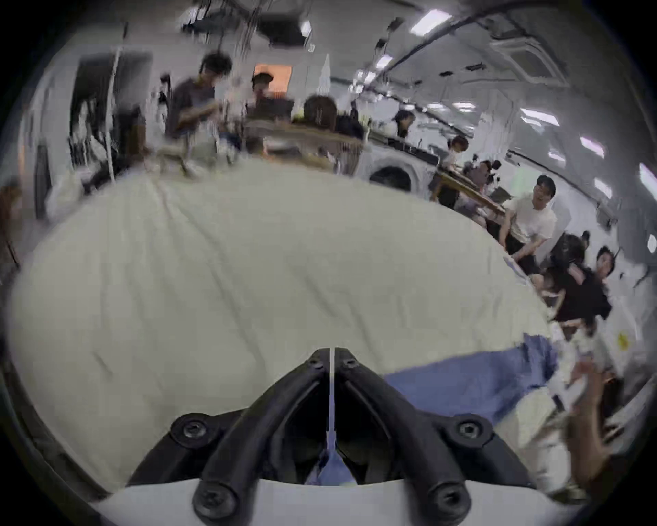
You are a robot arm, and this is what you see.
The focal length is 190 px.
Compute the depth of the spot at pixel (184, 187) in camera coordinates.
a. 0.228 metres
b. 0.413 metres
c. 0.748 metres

b.

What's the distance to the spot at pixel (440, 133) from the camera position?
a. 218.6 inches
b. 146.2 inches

a.

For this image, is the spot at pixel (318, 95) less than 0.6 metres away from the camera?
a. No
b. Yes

a.

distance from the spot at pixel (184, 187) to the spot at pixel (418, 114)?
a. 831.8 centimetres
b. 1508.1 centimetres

a.

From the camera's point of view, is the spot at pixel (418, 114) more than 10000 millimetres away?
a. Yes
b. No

b.

